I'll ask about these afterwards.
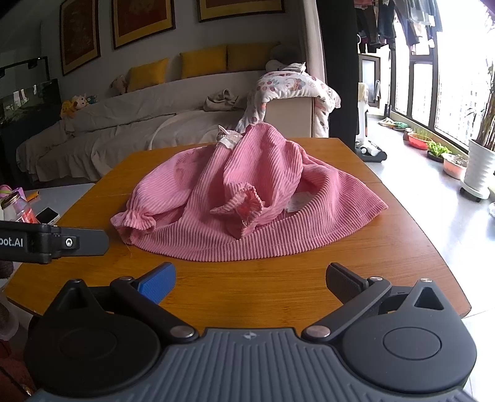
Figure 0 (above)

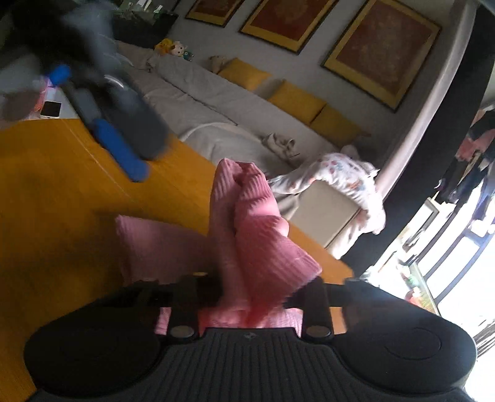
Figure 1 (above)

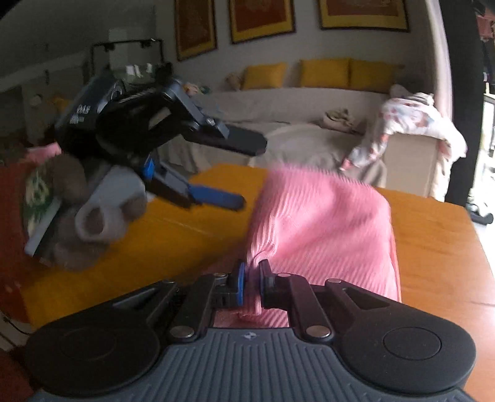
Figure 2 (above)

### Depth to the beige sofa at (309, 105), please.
Approximately 148.1 centimetres.

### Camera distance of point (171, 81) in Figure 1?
183.2 centimetres from the camera.

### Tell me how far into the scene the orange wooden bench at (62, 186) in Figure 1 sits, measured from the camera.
Its depth is about 19.9 centimetres.

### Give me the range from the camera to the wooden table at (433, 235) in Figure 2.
That's 25.7 centimetres.

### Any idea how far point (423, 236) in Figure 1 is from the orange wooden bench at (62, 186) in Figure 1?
That's roughly 427.5 centimetres.

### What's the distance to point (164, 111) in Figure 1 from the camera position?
The camera is 117.6 centimetres from point (164, 111) in Figure 1.

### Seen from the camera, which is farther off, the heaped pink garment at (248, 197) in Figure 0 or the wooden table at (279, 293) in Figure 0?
It's the heaped pink garment.

